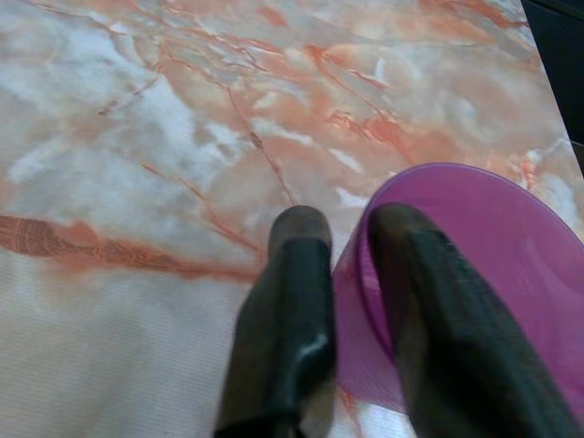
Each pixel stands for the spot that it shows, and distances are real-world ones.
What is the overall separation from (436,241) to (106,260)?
12.7 cm

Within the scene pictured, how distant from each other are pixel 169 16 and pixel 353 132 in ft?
0.46

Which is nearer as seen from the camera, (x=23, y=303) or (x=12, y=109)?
(x=23, y=303)

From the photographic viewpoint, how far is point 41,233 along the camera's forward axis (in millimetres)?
146

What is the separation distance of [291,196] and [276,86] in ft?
0.27

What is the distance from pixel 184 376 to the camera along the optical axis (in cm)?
13.2

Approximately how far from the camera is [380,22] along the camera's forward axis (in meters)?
0.31

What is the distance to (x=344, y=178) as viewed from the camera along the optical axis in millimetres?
205

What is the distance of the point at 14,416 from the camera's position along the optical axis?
0.11 meters

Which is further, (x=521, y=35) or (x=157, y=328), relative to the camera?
(x=521, y=35)

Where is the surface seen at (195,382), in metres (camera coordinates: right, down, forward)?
(-0.035, 0.061, 0.132)

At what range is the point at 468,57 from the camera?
1.036 feet

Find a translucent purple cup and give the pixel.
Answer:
(513, 248)

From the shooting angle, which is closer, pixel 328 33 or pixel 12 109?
pixel 12 109

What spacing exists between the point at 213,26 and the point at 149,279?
0.18 meters

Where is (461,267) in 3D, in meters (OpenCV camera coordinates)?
(0.031, 0.010, 0.069)

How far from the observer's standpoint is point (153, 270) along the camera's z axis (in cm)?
14.9

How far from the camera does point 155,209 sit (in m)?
0.16
